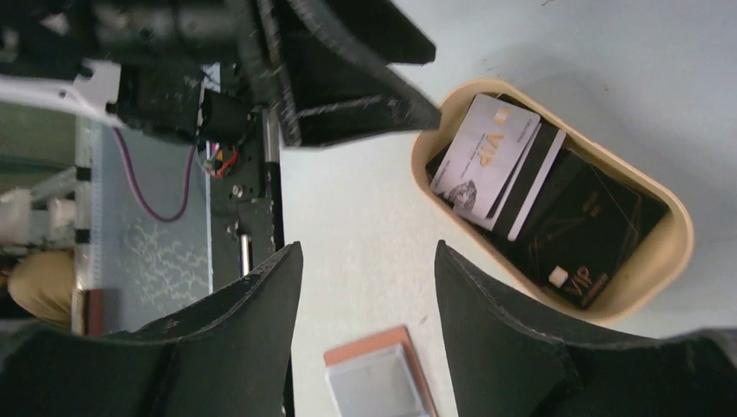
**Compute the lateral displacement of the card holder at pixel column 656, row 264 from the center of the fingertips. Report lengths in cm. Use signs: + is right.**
17.8

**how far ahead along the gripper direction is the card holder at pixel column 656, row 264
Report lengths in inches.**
1.4

